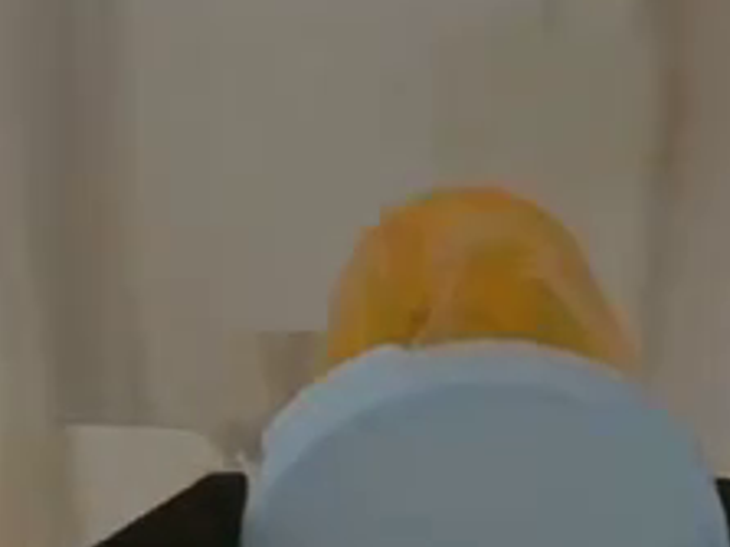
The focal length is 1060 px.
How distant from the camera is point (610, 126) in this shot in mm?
223

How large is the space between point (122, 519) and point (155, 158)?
0.303 feet

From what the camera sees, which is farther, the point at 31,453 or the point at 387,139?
the point at 31,453

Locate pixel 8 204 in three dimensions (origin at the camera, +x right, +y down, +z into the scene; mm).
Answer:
(-82, -16, 249)

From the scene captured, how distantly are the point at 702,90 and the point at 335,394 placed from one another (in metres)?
0.153

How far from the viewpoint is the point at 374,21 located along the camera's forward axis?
225 millimetres

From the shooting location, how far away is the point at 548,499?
0.290 feet

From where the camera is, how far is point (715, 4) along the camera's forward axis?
0.701 ft

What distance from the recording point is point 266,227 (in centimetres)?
24.0

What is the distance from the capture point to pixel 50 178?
0.246 metres

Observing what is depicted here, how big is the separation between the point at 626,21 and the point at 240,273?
0.327 feet

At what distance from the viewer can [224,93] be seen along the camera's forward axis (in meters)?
0.234

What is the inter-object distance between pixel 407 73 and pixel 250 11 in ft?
0.117

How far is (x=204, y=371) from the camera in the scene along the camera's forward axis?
0.252m

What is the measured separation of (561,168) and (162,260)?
0.304 ft

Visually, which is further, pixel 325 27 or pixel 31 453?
pixel 31 453

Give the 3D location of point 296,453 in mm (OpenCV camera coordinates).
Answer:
(-6, 15, 90)

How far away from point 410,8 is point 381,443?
15.2cm

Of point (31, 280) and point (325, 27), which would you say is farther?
point (31, 280)

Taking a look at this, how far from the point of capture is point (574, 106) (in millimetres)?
223

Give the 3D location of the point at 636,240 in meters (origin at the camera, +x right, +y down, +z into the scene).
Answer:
(0.058, -0.007, 0.228)
